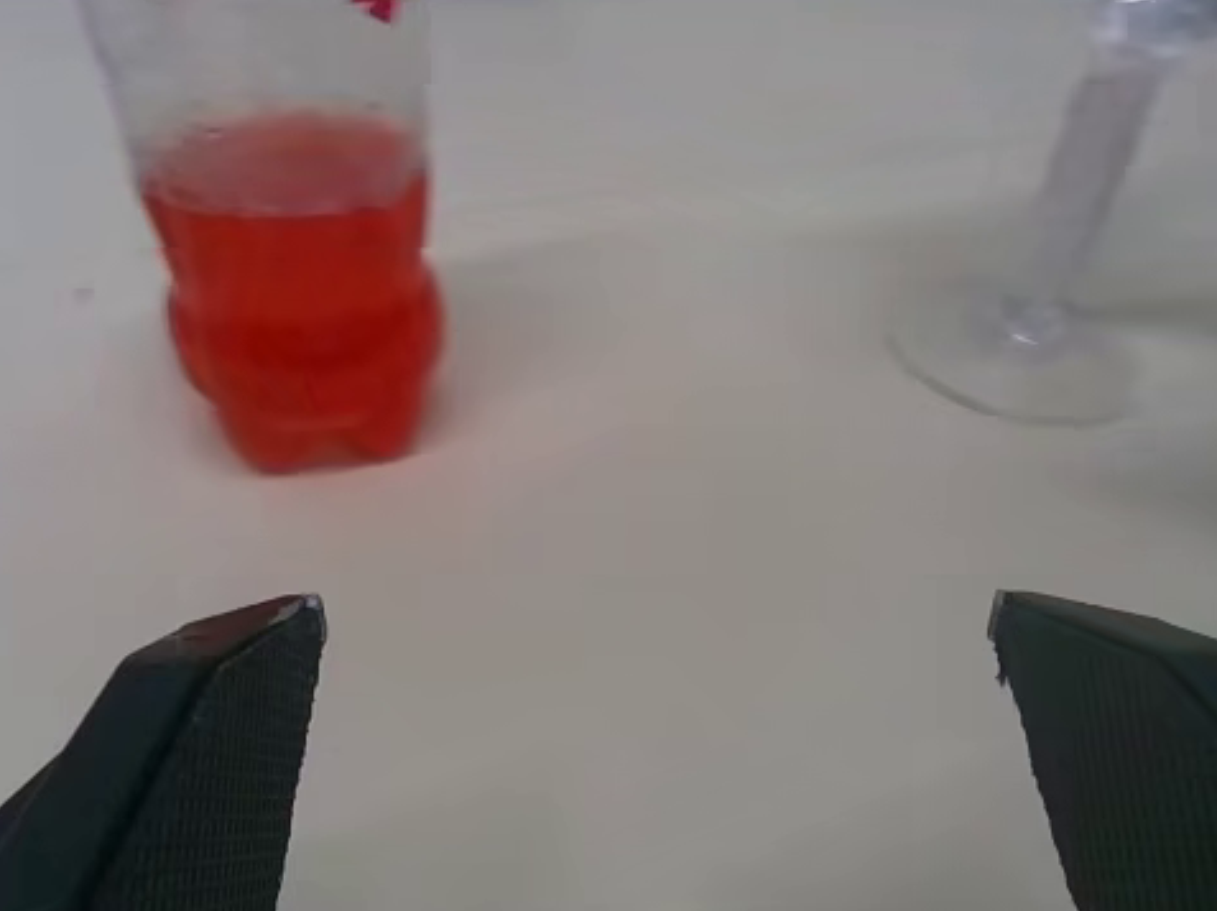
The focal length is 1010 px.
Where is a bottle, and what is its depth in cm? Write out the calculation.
Pixel: (332, 317)
Edge pixels: (141, 199), (426, 178)
Span in pixels = √((426 − 141)² + (199 − 178)²) = 286 px
Actual span ≈ 5.4 cm
Distance = focal length × actual span / span in pixels = 1010 × 5.4 / 286 = 19.1 cm
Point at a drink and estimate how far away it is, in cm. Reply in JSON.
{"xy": [287, 215], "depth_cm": 18.5}
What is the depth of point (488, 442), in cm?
24.5
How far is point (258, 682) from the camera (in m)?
0.085
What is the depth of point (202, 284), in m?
0.195
